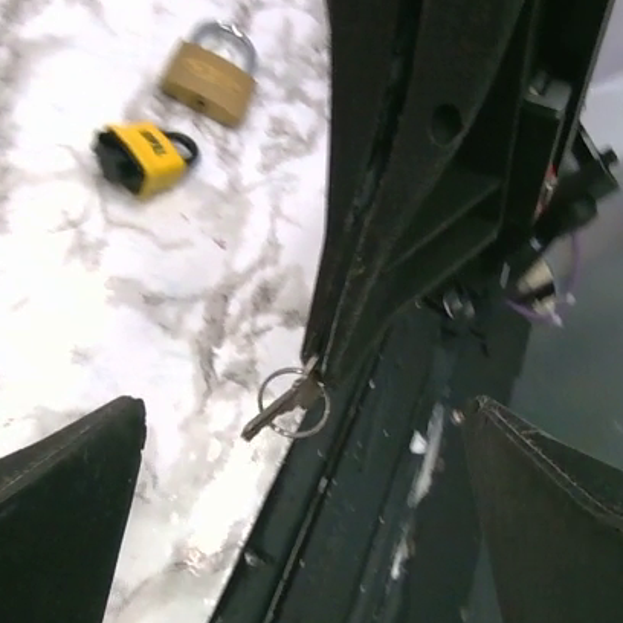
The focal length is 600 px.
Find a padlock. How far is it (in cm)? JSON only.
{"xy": [209, 75], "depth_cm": 45.9}
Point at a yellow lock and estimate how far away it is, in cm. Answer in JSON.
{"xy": [145, 156], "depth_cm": 38.8}
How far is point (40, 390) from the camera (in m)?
0.330
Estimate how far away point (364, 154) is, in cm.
15.6
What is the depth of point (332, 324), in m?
0.170
